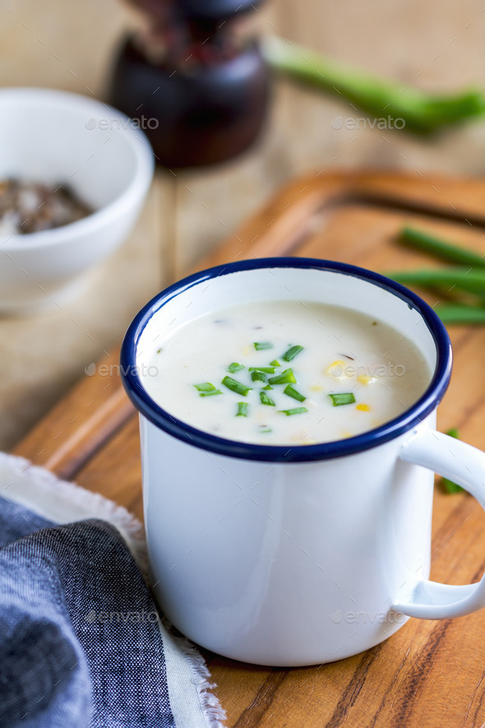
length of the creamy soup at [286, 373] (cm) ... 8.3
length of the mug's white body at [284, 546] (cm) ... 7.6
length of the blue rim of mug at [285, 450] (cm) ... 8.6
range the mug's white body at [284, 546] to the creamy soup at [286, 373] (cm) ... 5.5
